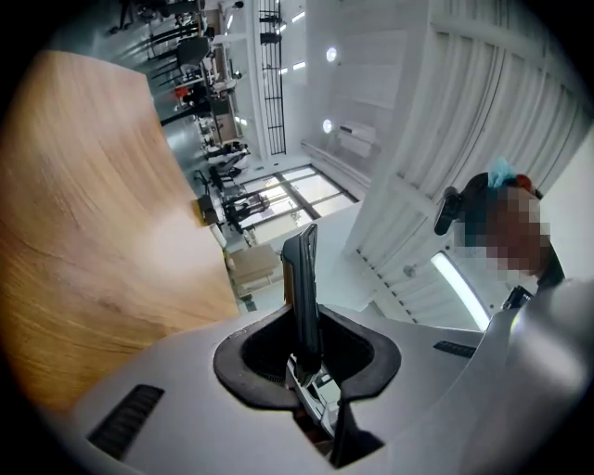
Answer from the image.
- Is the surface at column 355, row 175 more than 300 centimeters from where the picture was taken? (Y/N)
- Y
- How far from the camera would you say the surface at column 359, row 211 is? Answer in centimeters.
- 226.2 centimeters
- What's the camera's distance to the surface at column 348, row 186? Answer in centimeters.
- 507.9 centimeters
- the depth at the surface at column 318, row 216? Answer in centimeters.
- 425.3 centimeters
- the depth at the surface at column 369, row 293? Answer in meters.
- 2.668 meters
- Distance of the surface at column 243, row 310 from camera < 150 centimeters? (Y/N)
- N
